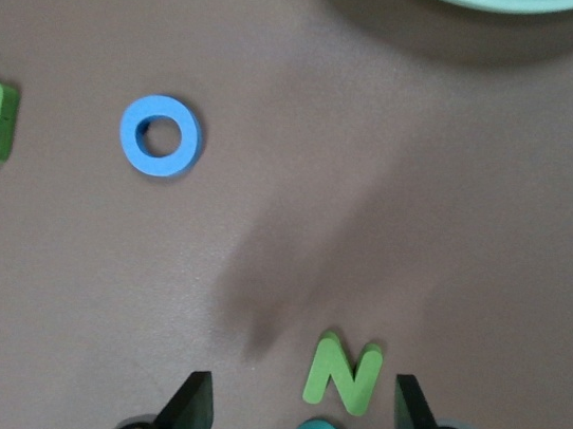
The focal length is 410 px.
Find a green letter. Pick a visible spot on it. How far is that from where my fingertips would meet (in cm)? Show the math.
Where the fingertips would meet: at (303, 401), depth ≈ 16.4 cm
Green letter: at (331, 364), depth ≈ 18.1 cm
Forward = object depth − fingertip depth = 18.1 − 16.4 = 1.7 cm
Right of the fingertips ≈ 1.1 cm
Down from the fingertips ≈ -1.0 cm
Total distance = √(forward² + right² + down²) = √(1.7² + 1.1² + (-1.0)²) = 2.3 cm
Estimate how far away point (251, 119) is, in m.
0.174
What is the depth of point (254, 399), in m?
0.191
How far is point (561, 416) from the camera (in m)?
0.193
